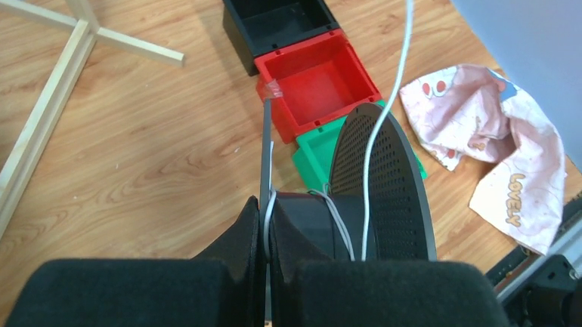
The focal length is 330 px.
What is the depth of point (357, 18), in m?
0.585
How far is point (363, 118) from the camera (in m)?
0.195
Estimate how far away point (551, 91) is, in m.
0.610
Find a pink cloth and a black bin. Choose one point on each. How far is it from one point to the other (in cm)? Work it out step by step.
Pink cloth: pixel (478, 118), depth ~ 51.6 cm
Black bin: pixel (278, 14), depth ~ 55.2 cm
Offset in the image plane ~ 36.7 cm
Depth offset = 55.2 - 51.6 = 3.6 cm
Distance = sqrt(offset in the image plane**2 + depth offset**2) = sqrt(36.7**2 + 3.6**2) = 36.9 cm
